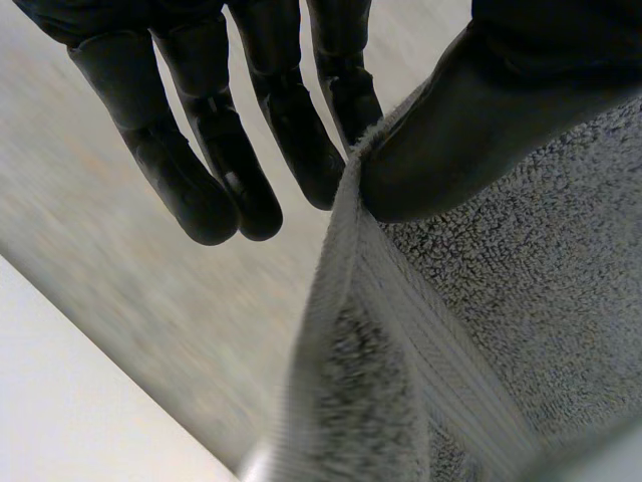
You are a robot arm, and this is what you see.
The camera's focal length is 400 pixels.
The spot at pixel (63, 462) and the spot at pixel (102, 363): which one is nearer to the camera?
The spot at pixel (63, 462)

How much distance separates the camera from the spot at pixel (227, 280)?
About 28.8 inches

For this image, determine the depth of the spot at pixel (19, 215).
About 27.2 inches

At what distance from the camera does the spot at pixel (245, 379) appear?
About 28.9 inches

